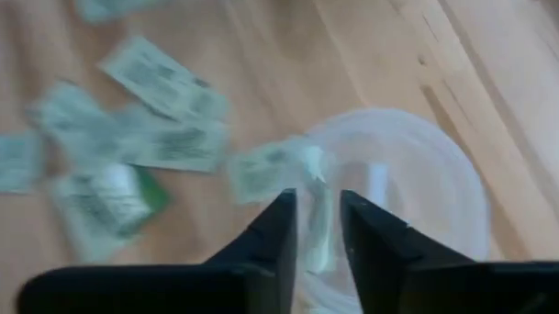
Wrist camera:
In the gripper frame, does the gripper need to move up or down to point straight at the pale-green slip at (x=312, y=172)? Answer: Move the gripper down.
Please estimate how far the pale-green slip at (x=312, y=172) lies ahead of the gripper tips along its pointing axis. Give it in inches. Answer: The pale-green slip at (x=312, y=172): 3.2 inches.
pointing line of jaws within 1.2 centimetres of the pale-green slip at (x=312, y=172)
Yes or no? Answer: No.
